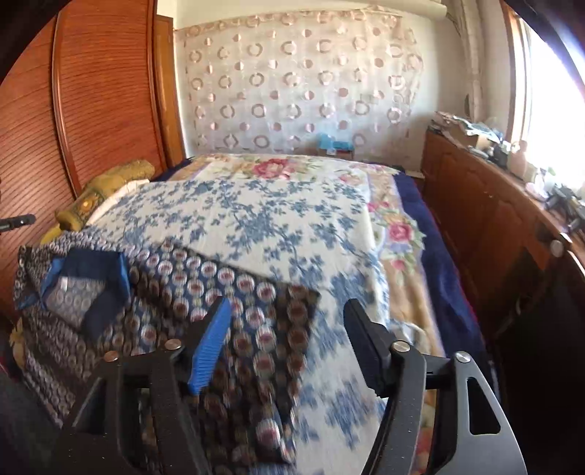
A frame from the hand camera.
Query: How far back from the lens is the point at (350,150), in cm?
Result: 170.4cm
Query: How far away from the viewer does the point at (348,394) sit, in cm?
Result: 13.9cm
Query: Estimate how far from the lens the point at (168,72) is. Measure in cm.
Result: 148.0cm
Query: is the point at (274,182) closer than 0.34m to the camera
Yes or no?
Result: No
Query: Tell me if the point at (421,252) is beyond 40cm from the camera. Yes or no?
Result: Yes
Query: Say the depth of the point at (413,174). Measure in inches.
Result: 69.1in
